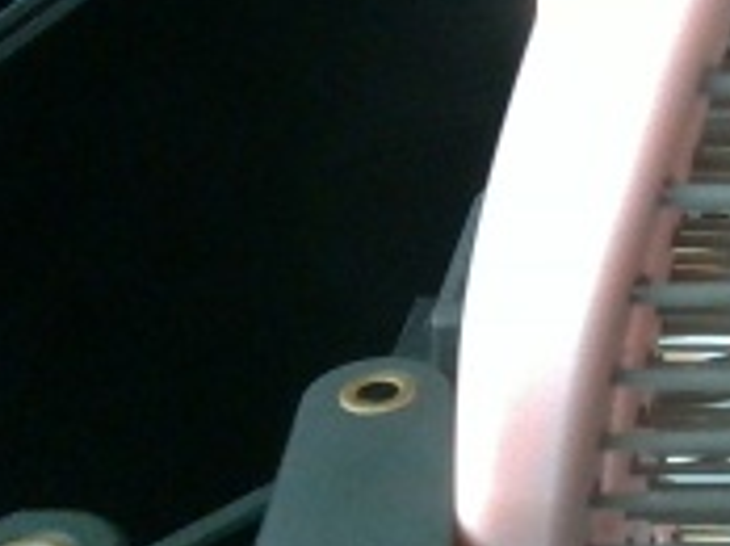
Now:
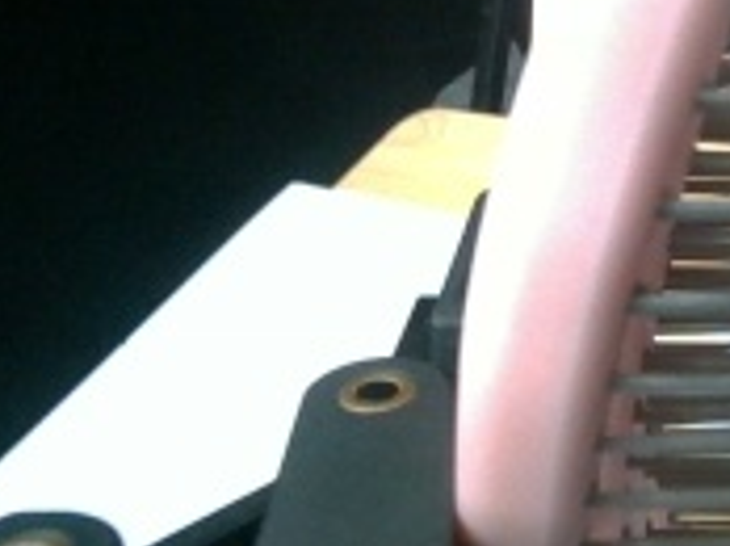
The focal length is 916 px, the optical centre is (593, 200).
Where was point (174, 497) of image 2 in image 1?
out of view
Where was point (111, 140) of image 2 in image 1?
[398, 259]
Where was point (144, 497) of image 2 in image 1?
out of view
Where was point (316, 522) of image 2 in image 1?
on the gripper
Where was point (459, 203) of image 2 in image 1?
hidden
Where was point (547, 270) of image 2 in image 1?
moved
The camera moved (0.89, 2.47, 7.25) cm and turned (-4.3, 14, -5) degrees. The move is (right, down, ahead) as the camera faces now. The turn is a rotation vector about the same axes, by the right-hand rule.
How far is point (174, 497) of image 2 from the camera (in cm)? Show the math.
Same point in image 1: out of view, so can't triangulate
Depth ≈ 36.5 cm
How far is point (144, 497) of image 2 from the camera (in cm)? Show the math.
Same point in image 1: out of view, so can't triangulate
Depth ≈ 37.1 cm
